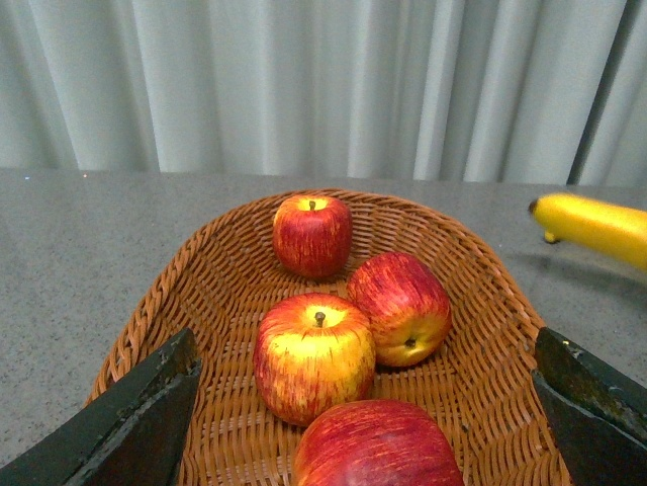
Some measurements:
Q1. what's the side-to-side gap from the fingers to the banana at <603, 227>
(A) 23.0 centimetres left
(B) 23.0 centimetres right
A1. (B)

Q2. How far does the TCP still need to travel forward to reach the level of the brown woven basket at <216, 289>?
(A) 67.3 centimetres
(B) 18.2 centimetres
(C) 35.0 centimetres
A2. (B)

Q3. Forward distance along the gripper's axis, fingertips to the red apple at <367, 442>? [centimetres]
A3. 2.0 centimetres

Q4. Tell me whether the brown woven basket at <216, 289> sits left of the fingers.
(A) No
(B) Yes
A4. (B)

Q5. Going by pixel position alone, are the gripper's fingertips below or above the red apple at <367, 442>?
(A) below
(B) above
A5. (B)

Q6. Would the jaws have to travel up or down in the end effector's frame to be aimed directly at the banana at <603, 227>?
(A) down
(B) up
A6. (A)

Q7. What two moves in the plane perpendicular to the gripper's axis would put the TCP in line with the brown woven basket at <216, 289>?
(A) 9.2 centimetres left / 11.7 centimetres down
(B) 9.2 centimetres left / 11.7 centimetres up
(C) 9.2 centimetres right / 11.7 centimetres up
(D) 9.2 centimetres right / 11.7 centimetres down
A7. (A)

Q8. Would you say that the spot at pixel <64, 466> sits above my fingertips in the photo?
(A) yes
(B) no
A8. (B)

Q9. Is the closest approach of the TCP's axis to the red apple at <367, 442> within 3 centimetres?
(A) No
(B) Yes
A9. (A)

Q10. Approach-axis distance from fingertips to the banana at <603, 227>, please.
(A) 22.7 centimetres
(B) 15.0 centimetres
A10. (A)

